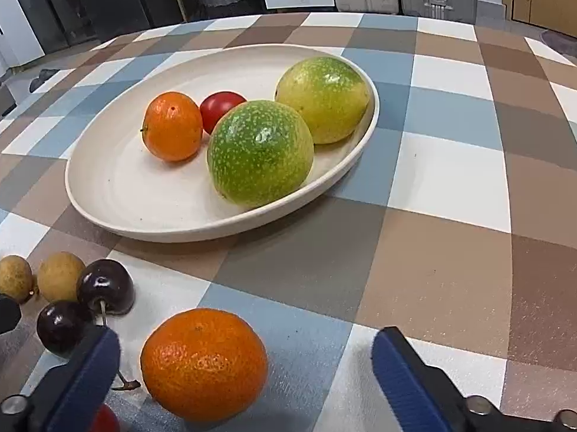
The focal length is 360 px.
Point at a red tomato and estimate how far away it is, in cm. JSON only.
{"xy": [226, 96], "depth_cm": 22.6}
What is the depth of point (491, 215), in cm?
16.2
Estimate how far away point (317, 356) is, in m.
0.141
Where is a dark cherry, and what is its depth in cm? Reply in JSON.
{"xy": [62, 322], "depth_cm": 15.3}
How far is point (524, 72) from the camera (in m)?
0.244
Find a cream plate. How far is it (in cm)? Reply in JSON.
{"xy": [134, 195], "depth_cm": 22.9}
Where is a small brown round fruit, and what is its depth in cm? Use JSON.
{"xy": [59, 275], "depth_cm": 17.0}
